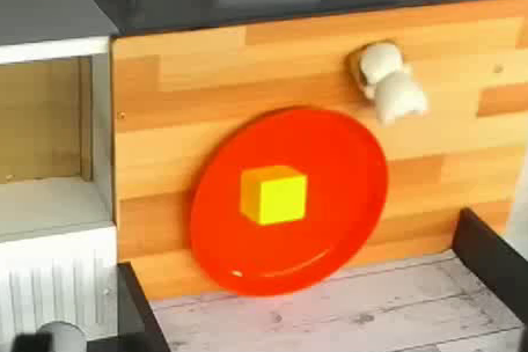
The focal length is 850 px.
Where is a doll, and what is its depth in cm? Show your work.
Location: (394, 86)
Opposite edges: (369, 45), (407, 115)
Apparent size = sqrt((407 - 369)^2 + (115 - 45)^2) = 80 px
Actual size: about 6.8 cm
Depth = focal length * actual size / apparent size = 850 * 6.8 / 80 = 72.2 cm
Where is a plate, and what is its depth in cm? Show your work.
Location: (295, 261)
Opposite edges: (198, 268), (372, 133)
Apparent size = sqrt((372 - 198)^2 + (268 - 133)^2) = 220 px
Actual size: about 19.4 cm
Depth = focal length * actual size / apparent size = 850 * 19.4 / 220 = 75.0 cm
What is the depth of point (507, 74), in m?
0.775
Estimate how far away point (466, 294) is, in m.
0.817
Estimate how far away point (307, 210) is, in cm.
77.2
